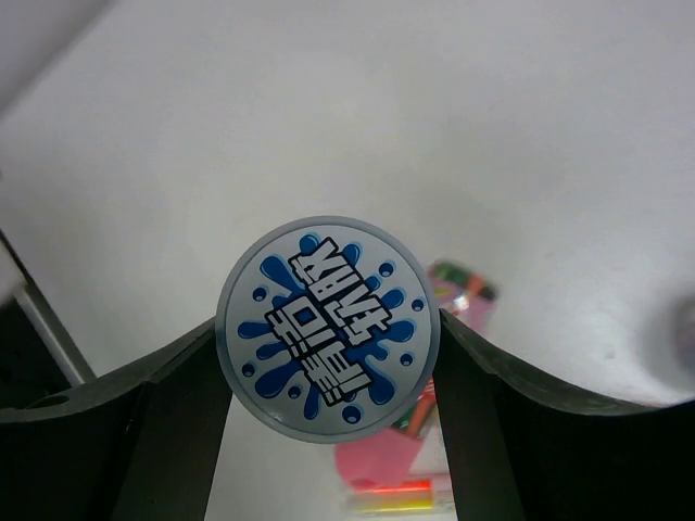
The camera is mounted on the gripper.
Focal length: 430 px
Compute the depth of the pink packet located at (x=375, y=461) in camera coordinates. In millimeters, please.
247
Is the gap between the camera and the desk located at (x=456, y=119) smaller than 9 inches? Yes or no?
No.
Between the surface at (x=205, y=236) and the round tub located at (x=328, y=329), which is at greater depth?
surface at (x=205, y=236)
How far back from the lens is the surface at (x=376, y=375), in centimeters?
11.3
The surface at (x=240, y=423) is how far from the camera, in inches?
10.8
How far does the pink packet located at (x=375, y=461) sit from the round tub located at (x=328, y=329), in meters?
0.165
